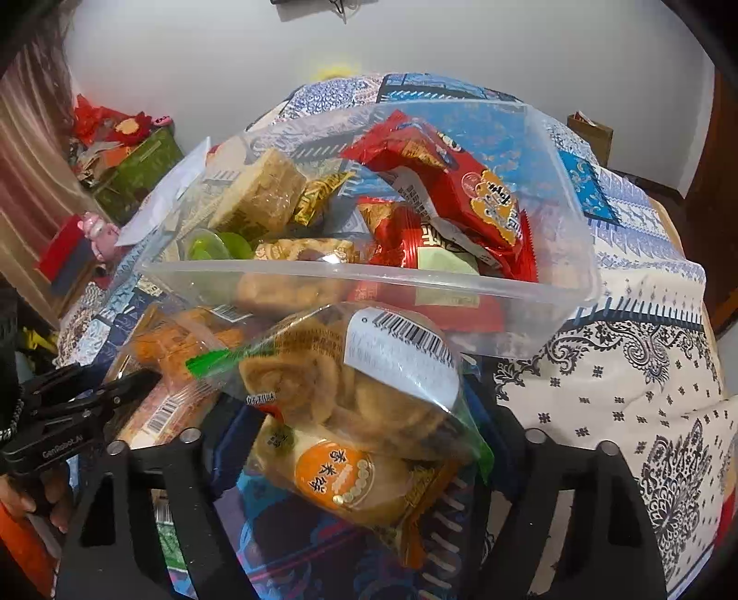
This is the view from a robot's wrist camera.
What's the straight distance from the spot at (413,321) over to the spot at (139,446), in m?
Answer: The distance is about 0.147 m.
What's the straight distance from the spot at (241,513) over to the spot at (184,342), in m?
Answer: The distance is about 0.093 m.
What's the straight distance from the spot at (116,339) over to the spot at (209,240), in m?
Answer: The distance is about 0.179 m.
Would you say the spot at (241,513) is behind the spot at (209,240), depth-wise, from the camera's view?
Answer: no
